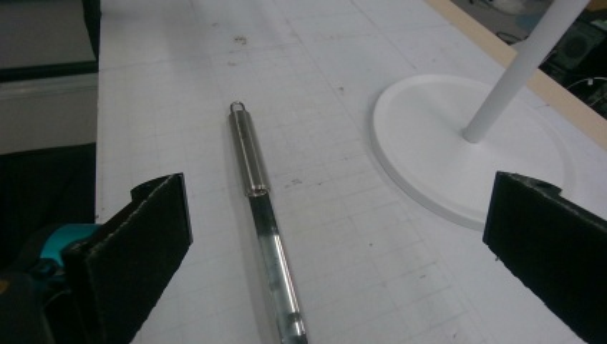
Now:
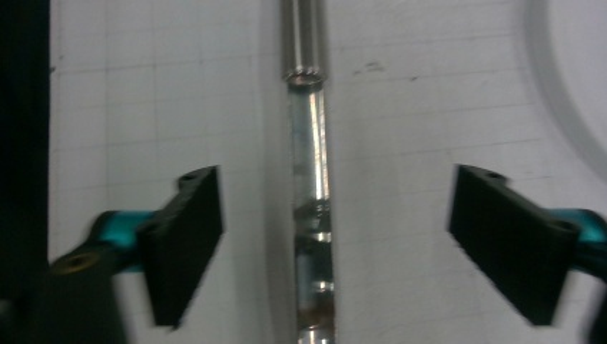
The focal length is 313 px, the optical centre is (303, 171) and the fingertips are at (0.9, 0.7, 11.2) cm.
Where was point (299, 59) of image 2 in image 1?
[252, 181]
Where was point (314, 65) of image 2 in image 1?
[261, 183]
